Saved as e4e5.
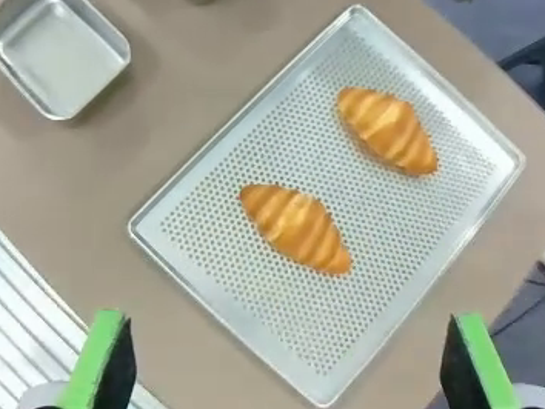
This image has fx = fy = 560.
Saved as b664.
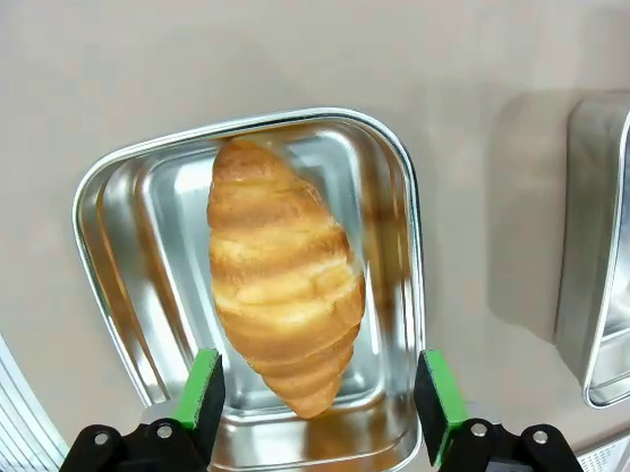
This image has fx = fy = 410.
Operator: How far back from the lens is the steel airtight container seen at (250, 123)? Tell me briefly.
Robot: 13 cm.
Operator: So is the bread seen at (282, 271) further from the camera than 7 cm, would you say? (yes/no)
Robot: Yes
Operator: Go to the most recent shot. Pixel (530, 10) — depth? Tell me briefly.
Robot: 17 cm or so.
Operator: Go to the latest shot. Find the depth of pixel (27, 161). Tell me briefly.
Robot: 18 cm.
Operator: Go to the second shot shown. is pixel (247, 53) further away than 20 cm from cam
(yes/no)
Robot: No
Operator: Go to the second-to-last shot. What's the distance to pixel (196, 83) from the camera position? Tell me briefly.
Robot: Maybe 66 cm.
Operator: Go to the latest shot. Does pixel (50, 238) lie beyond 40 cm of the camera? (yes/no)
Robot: No
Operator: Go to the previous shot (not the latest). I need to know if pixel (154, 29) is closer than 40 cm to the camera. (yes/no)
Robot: No
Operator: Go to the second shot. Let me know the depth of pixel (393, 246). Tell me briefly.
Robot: Close to 18 cm.
